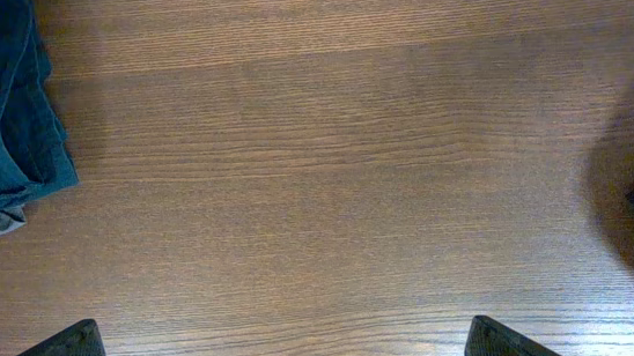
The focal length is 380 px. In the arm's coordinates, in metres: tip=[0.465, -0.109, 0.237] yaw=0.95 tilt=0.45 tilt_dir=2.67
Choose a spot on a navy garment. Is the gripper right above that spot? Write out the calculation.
Navy garment: pixel (2, 165)
Going straight down, the gripper lands at: (306, 239)
Error right in the image: about -0.238 m
Error up in the image: about 0.061 m
Image right, in the arm's axes = (cos(yaw), sin(yaw)) = (cos(0.95), sin(0.95)) = (0.582, 0.813)
Image up, in the arm's axes = (-sin(yaw), cos(yaw)) = (-0.813, 0.582)
Move = error right * image right + error up * image up = -0.238 * (0.582, 0.813) + 0.061 * (-0.813, 0.582) = (-0.188, -0.158) m
Goal = tip + move = (0.465, -0.109) + (-0.188, -0.158) = (0.277, -0.267) m
Length of the move = sqrt((-0.188)^2 + (-0.158)^2) = 0.246 m
Lined up (within 0.02 m)? 0.246 >= 0.02, so no
